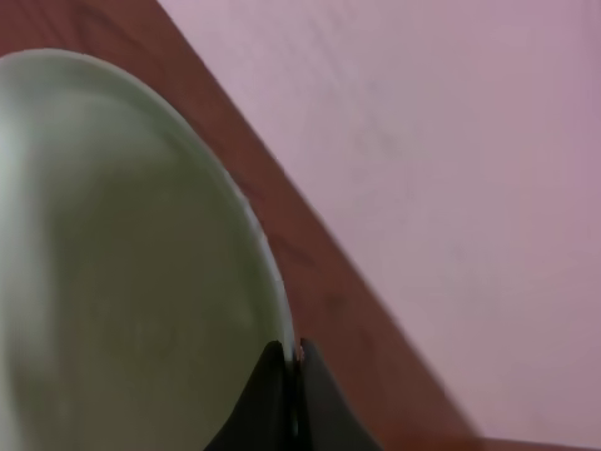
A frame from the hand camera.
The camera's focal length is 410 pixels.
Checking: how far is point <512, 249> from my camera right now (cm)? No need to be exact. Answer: Roughly 51 cm from the viewpoint.
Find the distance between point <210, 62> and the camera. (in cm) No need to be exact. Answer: 47 cm, roughly.
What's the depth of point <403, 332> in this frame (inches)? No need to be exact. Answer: It's about 27 in away.
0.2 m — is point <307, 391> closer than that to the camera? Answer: yep
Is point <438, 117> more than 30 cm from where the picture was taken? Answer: yep
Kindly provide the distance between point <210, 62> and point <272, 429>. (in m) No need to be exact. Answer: My estimate is 0.48 m.
